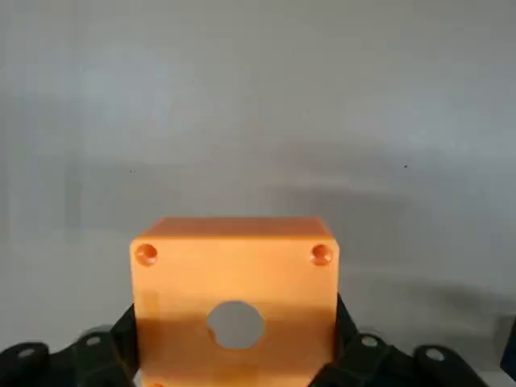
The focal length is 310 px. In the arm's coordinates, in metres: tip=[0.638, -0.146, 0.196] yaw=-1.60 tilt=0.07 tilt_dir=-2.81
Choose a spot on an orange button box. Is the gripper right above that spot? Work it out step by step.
Orange button box: pixel (235, 298)
Where the gripper would land: (242, 299)
Offset right in the picture ≈ -0.001 m
Offset up in the picture ≈ 0.020 m
Picture right, in the arm's axes = (cos(yaw), sin(yaw)) = (cos(-1.60), sin(-1.60)) = (-0.029, -1.000)
Picture up, in the arm's axes = (-sin(yaw), cos(yaw)) = (1.000, -0.029)
Move = offset right · picture right + offset up · picture up = -0.001 · (-0.029, -1.000) + 0.020 · (1.000, -0.029) = (0.020, 0.000) m
Target = tip + move = (0.638, -0.146) + (0.020, 0.000) = (0.658, -0.146) m
Distance to move = √(0.020² + 0.000²) = 0.02000 m
Lined up (within 0.02 m)? 0.02000 ≥ 0.02, so no
